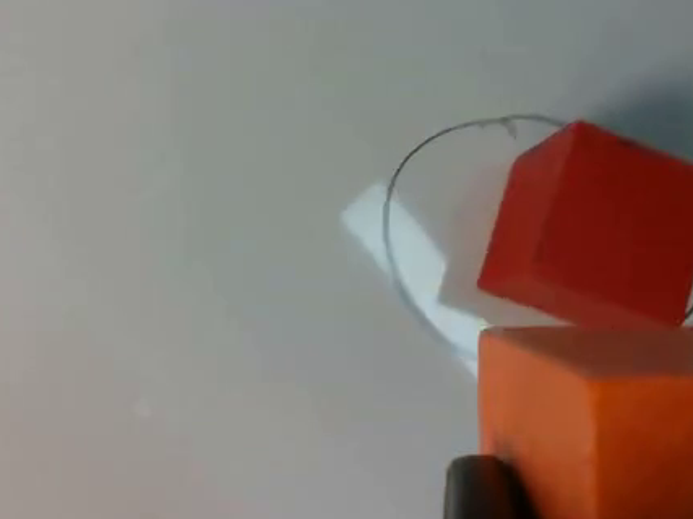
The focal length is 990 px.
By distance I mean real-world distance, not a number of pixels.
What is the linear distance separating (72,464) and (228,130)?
4.71 inches

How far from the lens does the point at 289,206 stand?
1.108 feet

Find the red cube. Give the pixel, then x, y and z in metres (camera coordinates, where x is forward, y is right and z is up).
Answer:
[599,229], at (0.294, 0.075, 0.009)

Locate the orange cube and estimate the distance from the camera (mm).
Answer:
(687,471), 91 mm

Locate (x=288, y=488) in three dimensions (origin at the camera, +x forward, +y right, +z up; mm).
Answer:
(323, -19, -74)

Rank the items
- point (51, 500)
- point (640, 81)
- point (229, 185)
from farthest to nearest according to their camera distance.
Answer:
point (640, 81)
point (229, 185)
point (51, 500)

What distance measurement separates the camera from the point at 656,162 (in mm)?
300

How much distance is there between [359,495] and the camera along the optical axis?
0.327 m

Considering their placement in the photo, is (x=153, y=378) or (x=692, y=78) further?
(x=692, y=78)

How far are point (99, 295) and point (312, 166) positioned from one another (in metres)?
0.083

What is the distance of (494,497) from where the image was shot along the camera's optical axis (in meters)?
0.101

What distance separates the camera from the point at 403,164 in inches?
13.64

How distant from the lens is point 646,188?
29.8 centimetres

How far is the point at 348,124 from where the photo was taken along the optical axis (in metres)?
0.346

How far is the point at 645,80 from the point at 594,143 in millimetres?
85

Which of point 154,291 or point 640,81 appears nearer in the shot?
point 154,291

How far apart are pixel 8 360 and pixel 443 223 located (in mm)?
150

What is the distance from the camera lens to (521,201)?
12.78 inches

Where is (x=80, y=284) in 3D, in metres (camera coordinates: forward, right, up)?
(0.322, -0.086, -0.008)
